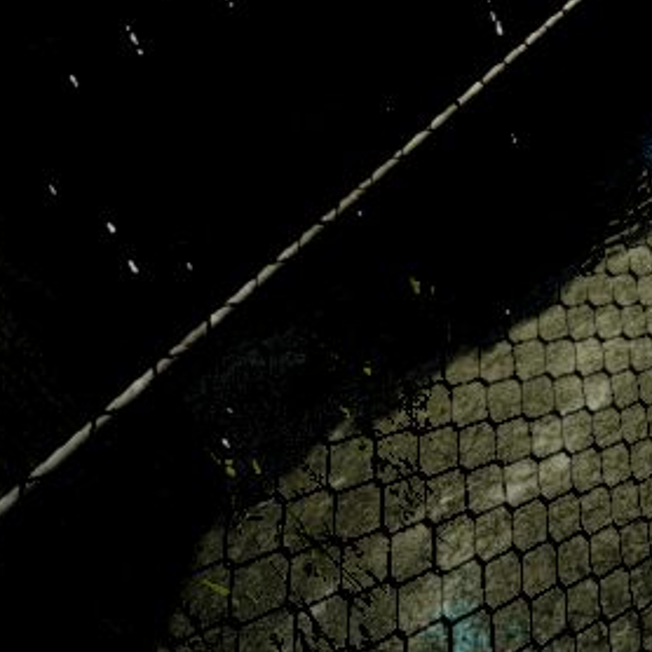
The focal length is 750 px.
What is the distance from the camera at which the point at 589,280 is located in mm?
4756

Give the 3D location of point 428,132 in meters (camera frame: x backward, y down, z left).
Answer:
(-1.86, -0.50, -0.26)

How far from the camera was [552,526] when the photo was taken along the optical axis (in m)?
2.93

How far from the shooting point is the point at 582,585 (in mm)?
2545

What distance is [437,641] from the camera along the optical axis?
287cm

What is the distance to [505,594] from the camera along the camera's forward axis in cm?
280

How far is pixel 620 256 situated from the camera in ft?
15.5

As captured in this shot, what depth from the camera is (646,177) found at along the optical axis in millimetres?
5707

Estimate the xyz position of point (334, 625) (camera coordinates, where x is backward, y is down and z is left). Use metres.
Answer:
(-3.52, 1.33, -0.05)

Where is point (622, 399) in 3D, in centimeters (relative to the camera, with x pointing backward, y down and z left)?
(-330, 31, -131)

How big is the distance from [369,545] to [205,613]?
1.42 metres

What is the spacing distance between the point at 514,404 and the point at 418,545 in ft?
3.17

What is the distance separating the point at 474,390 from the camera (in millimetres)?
4612

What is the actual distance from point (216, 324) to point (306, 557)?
3220 millimetres

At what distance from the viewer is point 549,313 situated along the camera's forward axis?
15.7ft
